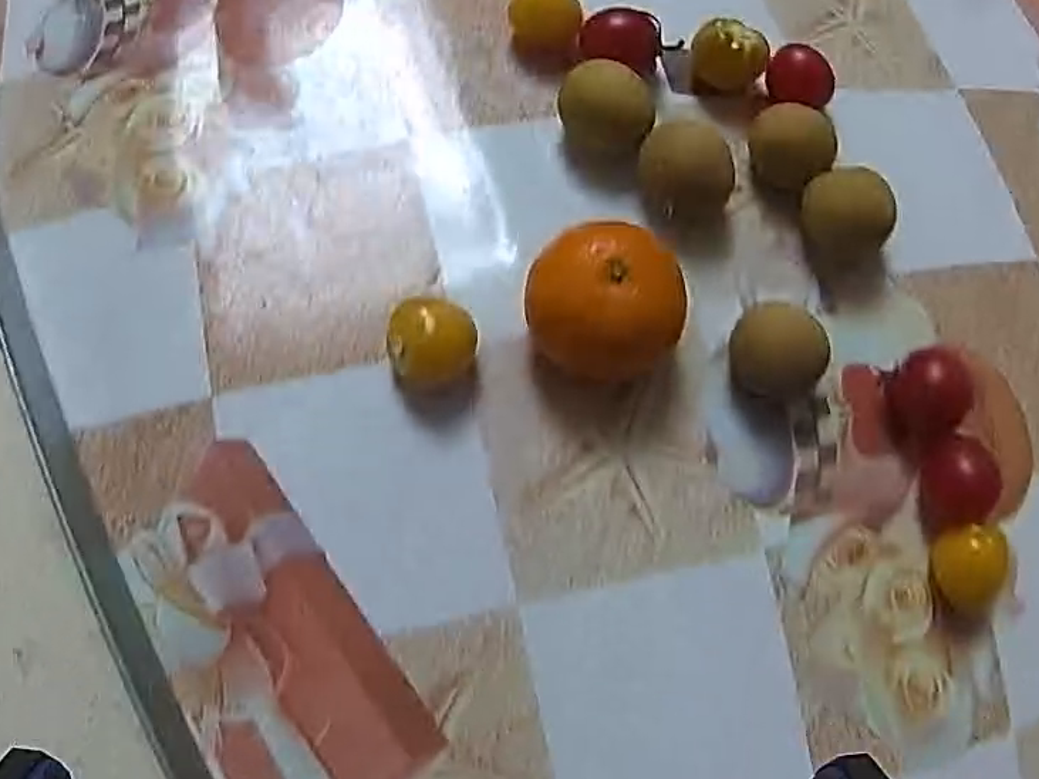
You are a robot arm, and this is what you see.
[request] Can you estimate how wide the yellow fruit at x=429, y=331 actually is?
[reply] I'd put it at 21mm.
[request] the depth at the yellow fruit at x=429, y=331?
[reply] Maybe 204mm.
